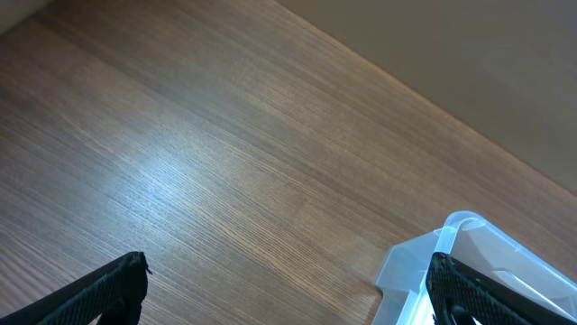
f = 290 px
**Sideways adjustment for the container at (467,238) in cm?**
right by 18.8 cm

